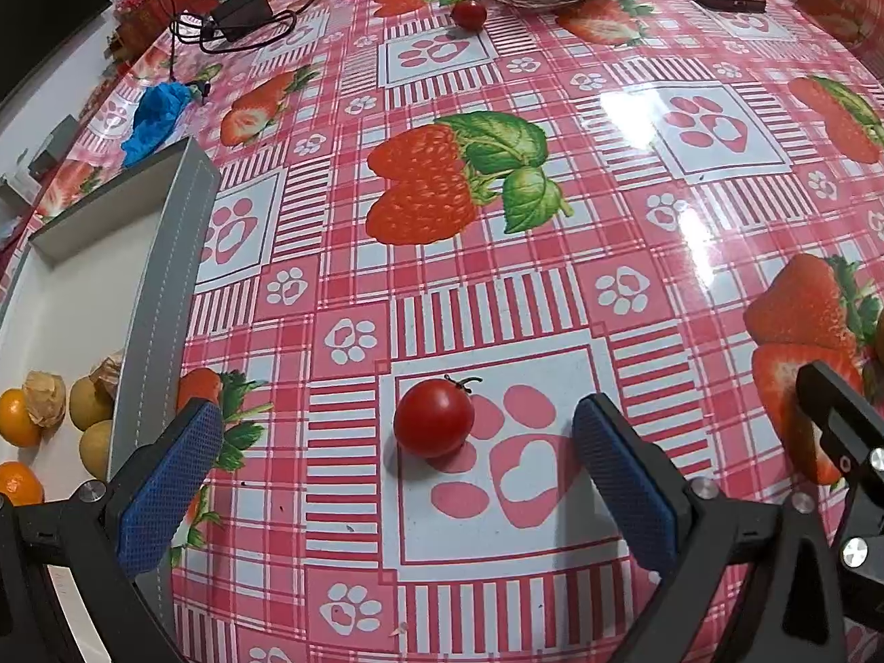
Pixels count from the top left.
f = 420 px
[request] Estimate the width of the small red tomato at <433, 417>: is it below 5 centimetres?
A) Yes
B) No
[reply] A
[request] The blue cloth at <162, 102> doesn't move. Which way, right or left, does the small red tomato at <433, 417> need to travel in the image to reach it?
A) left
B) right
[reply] A
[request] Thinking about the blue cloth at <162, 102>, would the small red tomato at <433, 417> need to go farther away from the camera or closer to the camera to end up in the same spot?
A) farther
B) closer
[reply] A
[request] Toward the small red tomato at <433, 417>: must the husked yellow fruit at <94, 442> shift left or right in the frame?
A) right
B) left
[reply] A
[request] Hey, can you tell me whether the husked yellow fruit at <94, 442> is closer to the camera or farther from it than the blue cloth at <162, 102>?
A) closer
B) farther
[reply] A
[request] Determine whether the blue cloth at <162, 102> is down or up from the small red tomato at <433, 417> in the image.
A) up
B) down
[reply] A
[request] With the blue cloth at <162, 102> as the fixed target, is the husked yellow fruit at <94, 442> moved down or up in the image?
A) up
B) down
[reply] A
